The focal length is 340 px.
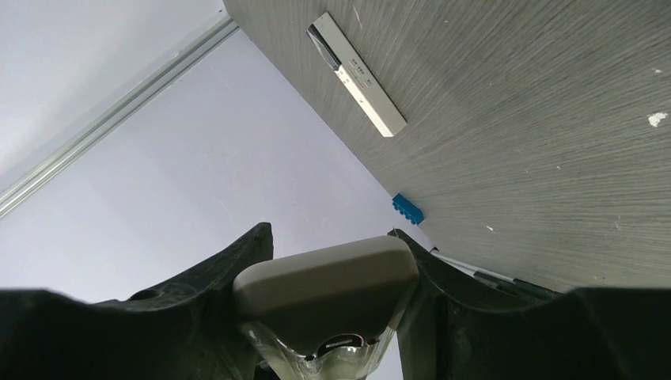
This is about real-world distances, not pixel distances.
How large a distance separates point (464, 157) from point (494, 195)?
51 millimetres

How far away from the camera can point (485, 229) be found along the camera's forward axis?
44.5 cm

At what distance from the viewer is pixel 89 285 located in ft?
2.45

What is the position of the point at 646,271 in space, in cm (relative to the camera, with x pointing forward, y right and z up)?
(25.0, 22.8, -6.0)

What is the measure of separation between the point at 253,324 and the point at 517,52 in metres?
0.21

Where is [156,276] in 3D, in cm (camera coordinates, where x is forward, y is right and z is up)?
(75.4, -40.2, -19.0)

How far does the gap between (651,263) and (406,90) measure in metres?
0.24

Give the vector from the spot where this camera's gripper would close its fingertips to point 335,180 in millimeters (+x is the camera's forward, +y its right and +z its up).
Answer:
(662, -1, 41)

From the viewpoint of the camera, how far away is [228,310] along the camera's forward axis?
82 millimetres

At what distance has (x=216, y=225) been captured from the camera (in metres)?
0.78

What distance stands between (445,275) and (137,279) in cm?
83.9

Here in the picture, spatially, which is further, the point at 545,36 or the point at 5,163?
the point at 5,163

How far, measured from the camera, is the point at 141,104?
768mm

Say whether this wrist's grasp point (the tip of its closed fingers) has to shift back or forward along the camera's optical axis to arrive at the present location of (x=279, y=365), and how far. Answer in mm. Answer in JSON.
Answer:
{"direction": "back", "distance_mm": 39}

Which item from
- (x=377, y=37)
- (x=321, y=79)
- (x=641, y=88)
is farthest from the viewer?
(x=321, y=79)

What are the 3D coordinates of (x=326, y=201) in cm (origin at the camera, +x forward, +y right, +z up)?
(80.7, -2.6, -2.4)

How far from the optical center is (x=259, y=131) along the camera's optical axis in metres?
0.80

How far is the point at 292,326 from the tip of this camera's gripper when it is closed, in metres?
0.06

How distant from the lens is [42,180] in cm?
73.4

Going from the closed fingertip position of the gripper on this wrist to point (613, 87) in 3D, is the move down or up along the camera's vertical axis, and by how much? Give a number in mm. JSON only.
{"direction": "up", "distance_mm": 69}

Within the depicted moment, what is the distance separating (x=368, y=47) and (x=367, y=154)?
324 millimetres

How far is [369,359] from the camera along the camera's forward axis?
0.377 ft

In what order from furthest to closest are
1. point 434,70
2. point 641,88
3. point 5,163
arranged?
point 5,163 > point 434,70 > point 641,88

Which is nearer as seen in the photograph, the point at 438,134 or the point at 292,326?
the point at 292,326

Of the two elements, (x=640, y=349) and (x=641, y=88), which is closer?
(x=640, y=349)

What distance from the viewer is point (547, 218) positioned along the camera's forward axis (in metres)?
0.30

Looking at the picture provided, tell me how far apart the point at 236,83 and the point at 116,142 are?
0.980 feet
